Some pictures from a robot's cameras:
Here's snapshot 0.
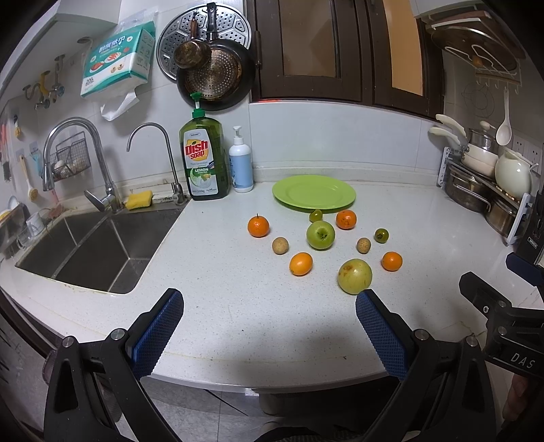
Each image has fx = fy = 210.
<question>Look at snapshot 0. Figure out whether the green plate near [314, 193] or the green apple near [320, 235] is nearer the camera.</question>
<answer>The green apple.</answer>
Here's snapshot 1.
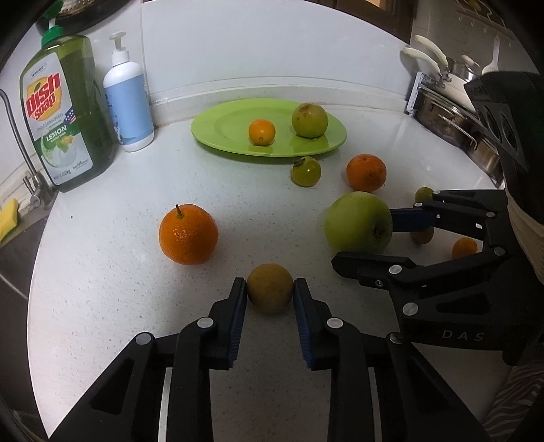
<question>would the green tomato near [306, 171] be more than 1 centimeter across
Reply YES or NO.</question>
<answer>YES.</answer>
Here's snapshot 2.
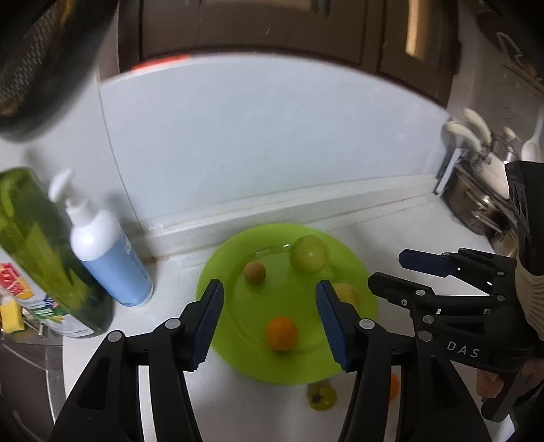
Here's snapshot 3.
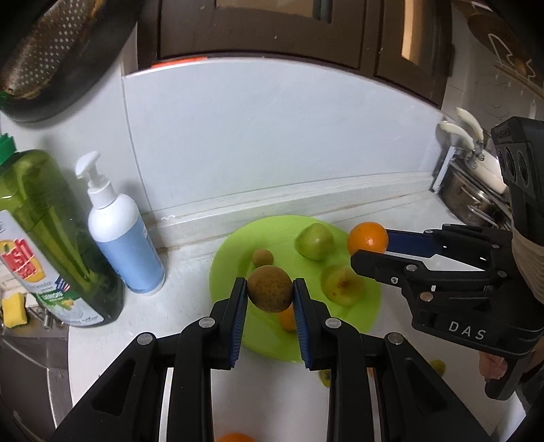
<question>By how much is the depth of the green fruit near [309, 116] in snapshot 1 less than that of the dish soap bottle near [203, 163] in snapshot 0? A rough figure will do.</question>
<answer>27 centimeters.</answer>
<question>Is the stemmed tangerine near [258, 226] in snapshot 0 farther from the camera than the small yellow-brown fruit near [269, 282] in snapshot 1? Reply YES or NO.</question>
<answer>YES.</answer>
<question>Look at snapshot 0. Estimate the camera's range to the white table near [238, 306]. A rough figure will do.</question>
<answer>About 27 centimeters.</answer>
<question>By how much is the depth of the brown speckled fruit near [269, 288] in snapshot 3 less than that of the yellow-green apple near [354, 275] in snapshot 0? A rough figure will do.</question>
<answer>15 centimeters.</answer>
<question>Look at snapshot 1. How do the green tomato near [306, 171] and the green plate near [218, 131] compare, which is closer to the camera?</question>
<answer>The green tomato.</answer>
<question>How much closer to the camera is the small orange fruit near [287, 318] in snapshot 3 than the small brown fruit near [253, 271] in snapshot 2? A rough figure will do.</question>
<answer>5 centimeters.</answer>
